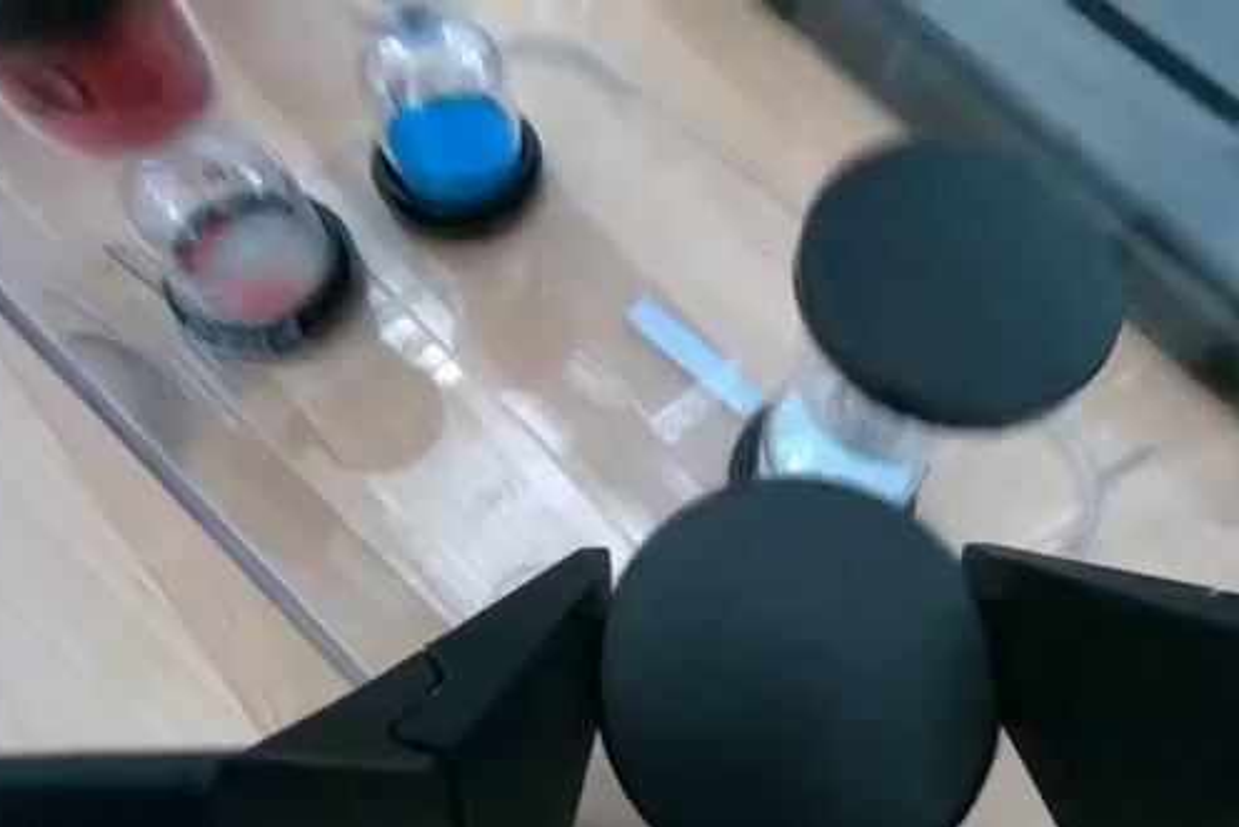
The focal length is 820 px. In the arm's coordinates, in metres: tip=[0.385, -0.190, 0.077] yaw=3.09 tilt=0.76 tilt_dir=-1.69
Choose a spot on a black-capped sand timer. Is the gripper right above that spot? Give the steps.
Black-capped sand timer: pixel (800, 680)
Spot straight below the gripper: (798, 584)
Offset right in the image ≈ -0.003 m
Offset up in the image ≈ -0.015 m
Image right, in the arm's axes = (cos(yaw), sin(yaw)) = (cos(3.09), sin(3.09)) = (-0.999, 0.052)
Image up, in the arm's axes = (-sin(yaw), cos(yaw)) = (-0.052, -0.999)
Move = offset right × image right + offset up × image up = -0.003 × (-0.999, 0.052) + (-0.015) × (-0.052, -0.999) = (0.004, 0.015) m
New position = tip + move = (0.385, -0.190) + (0.004, 0.015) = (0.389, -0.175) m
Distance to move = √(0.004² + 0.015²) = 0.016 m
Lined up (within 0.02 m)? 0.016 < 0.02, so yes
